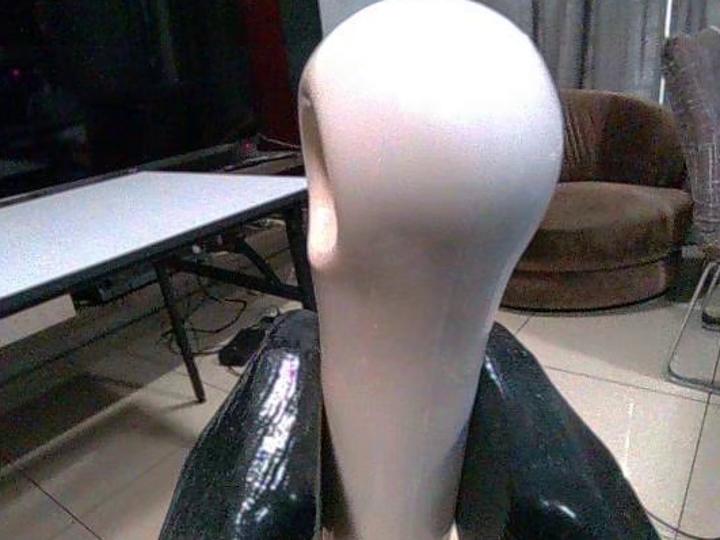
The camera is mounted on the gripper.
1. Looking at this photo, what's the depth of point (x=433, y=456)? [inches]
2.8 inches
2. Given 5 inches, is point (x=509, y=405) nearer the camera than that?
Yes
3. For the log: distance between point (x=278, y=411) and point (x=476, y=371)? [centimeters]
2.4 centimeters
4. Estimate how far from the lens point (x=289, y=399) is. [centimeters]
6.6 centimeters
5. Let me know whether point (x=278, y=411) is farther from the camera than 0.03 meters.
Yes
